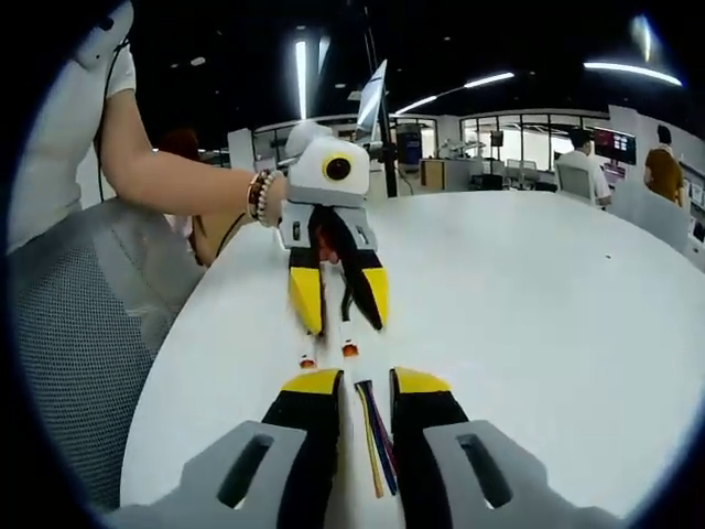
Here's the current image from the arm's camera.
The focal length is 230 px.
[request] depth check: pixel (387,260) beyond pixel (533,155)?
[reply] no
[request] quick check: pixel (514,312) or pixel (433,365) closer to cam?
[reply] pixel (433,365)
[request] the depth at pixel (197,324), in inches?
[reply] 7.3 inches
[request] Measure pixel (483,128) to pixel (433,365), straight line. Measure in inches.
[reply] 278.1 inches
